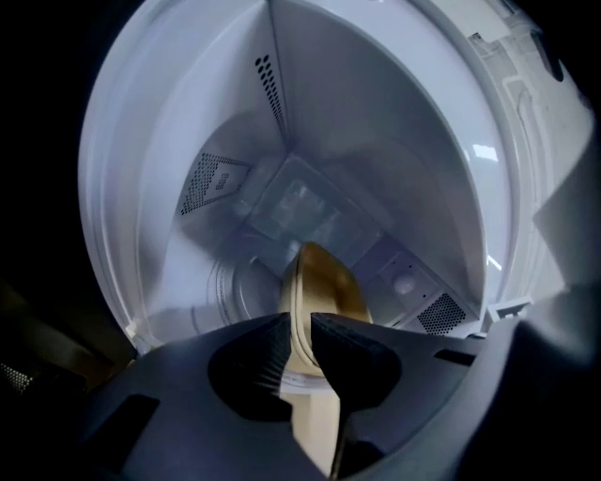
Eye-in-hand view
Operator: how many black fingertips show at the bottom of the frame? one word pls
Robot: Two
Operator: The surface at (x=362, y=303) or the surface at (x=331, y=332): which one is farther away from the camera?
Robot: The surface at (x=362, y=303) lies farther out.
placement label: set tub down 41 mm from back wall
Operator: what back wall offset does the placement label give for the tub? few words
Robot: 41 mm
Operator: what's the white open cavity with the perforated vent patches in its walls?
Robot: It's the inside of a microwave oven.
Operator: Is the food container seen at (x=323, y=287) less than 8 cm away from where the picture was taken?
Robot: nope
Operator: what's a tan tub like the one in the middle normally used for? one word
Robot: Storage
